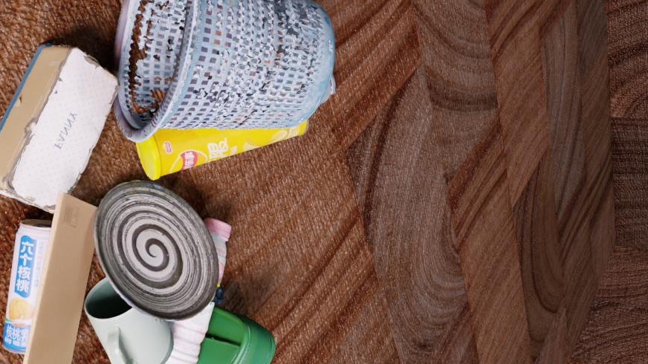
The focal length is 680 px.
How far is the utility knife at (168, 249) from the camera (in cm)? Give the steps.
Opposite edges: (95, 247), (214, 247)
Real span parallel to the image plane ≈ 14.7 cm
Span in pixels = 214 - 95 = 119 px
Distance from the camera = focal length · real span / span in pixels = 680 · 14.7 / 119 = 84.0 cm
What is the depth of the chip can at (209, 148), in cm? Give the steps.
Opposite edges: (143, 170), (308, 120)
Real span parallel to the image plane ≈ 21.6 cm
Span in pixels = √((308 - 143)² + (170 - 120)²) = 172 px
Distance from the camera = focal length · real span / span in pixels = 680 · 21.6 / 172 = 85.4 cm
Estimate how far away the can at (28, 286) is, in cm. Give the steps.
Opposite edges: (36, 219), (9, 351)
Real span parallel to the image plane ≈ 14.5 cm
Span in pixels = √((36 - 9)² + (351 - 219)²) = 135 px
Distance from the camera = focal length · real span / span in pixels = 680 · 14.5 / 135 = 73.0 cm
